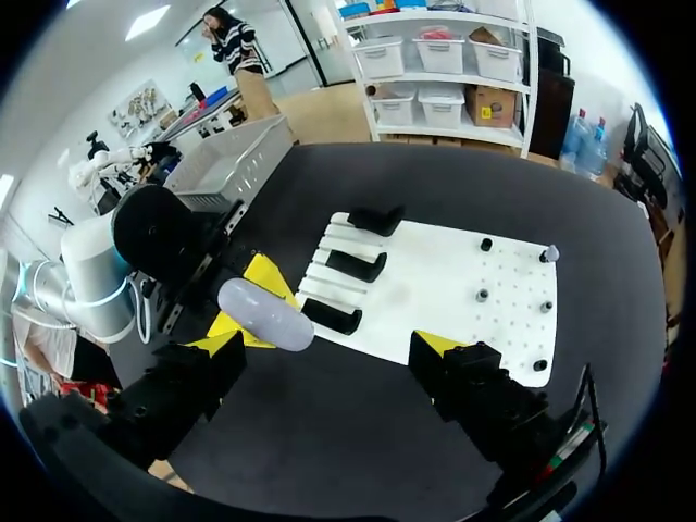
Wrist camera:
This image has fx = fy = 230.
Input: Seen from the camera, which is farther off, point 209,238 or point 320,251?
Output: Of point 209,238 and point 320,251, the camera is farther from point 320,251.
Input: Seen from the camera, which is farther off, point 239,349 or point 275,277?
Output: Of point 239,349 and point 275,277, the camera is farther from point 275,277.
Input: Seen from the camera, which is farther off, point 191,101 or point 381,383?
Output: Of point 191,101 and point 381,383, the camera is farther from point 191,101.
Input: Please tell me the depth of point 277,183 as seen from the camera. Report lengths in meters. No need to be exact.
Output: The camera depth at point 277,183 is 0.41m.
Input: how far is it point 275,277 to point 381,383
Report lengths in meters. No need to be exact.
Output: The 3D distance between point 275,277 and point 381,383 comes to 0.14m.
